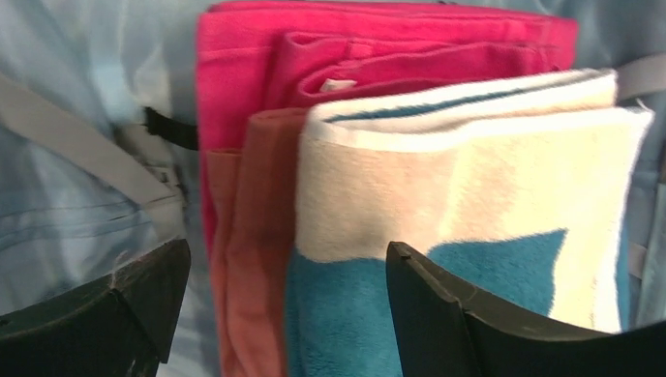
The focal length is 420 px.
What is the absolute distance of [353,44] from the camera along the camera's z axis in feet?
0.646

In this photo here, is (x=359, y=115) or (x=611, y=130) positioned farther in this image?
(x=611, y=130)

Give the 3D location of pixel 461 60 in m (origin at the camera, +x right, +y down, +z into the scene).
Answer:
(0.068, -0.068, 0.230)

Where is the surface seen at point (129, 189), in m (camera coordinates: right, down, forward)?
(-0.122, 0.001, 0.243)

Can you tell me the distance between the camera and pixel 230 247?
0.641 ft

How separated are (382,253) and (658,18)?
267 mm

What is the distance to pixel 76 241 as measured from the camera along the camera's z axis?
0.728 feet

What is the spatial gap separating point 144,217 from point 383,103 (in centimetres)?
18.0

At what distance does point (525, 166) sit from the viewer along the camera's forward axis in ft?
0.552

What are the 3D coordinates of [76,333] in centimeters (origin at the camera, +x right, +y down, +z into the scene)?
(-4.6, 2.6, 7.2)

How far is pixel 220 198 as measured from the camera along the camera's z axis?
191mm

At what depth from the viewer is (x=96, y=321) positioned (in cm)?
7.9

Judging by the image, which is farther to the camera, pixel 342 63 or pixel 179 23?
pixel 179 23

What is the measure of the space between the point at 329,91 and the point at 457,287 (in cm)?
11.1

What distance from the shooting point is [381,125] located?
14.8 centimetres

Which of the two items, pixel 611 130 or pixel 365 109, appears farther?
pixel 611 130

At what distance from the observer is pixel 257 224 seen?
0.188m

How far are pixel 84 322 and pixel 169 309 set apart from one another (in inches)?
1.95

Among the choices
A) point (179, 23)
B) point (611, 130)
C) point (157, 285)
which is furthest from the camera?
point (179, 23)

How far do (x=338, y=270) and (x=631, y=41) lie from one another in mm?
281

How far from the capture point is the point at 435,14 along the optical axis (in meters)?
0.227

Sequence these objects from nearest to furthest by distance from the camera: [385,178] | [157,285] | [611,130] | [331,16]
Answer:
1. [157,285]
2. [385,178]
3. [611,130]
4. [331,16]

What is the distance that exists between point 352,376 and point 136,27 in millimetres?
213
